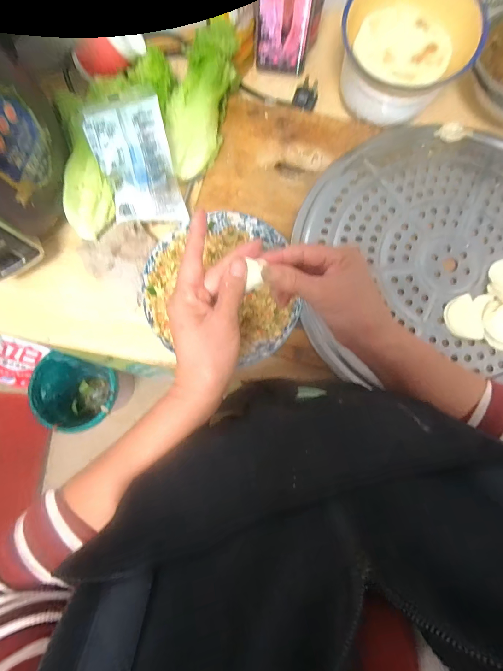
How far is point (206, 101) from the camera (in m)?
0.431
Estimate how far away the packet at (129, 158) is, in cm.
43.8
